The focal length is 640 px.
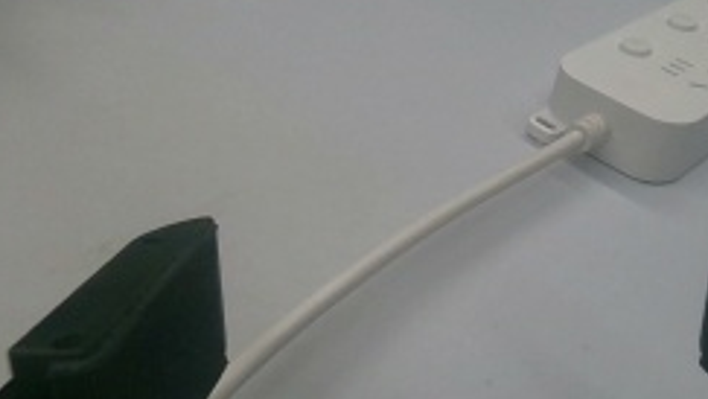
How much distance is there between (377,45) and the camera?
1.153 feet

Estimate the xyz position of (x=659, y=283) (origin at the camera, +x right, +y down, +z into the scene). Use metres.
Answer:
(0.110, 0.030, 0.220)

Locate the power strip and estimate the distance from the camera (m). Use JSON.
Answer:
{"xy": [706, 68], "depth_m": 0.273}

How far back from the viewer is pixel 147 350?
0.073 m

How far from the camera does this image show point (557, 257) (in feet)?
0.752

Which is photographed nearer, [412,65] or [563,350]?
[563,350]

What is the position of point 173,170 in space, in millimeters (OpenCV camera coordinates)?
(-74, -12, 267)

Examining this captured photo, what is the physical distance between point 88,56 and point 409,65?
167mm

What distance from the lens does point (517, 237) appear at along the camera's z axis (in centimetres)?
23.7

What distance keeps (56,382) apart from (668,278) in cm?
21.5

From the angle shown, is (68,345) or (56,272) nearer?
(68,345)

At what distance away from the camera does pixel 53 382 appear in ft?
0.204

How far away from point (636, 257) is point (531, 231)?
1.56 inches

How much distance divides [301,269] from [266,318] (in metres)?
0.024

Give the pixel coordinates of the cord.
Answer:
[386, 251]

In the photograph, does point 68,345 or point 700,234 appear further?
point 700,234

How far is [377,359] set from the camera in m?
0.197

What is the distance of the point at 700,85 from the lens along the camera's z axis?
26.2cm

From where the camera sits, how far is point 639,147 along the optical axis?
0.252 metres
